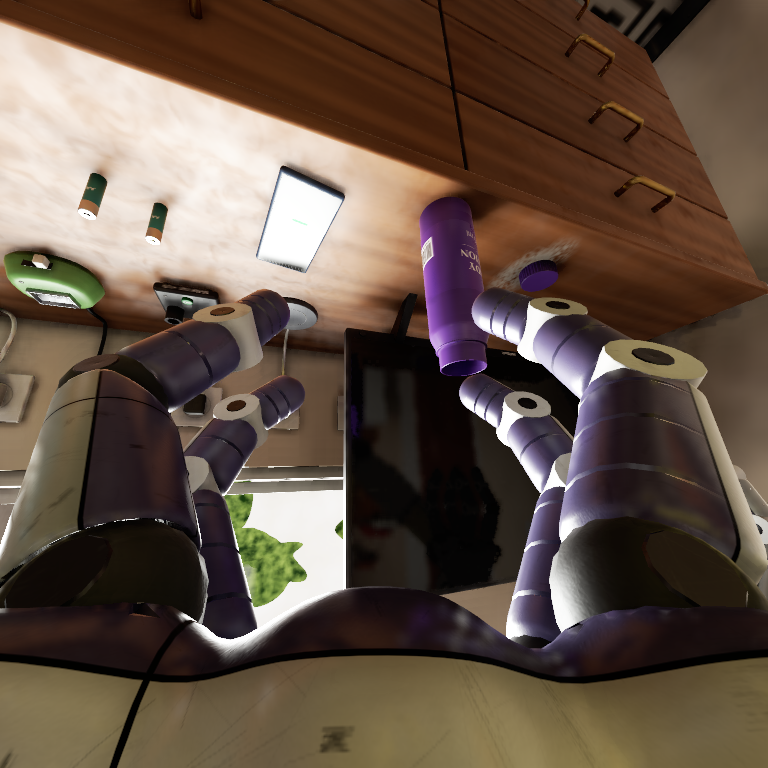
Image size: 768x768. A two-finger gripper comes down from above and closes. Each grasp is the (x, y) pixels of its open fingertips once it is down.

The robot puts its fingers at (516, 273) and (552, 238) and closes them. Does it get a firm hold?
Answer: No

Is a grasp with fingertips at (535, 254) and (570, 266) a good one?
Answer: No

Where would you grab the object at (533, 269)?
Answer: [[512, 281], [564, 263]]

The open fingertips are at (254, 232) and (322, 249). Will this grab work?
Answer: Yes

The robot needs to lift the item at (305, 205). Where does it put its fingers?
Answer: [[258, 212], [329, 239]]

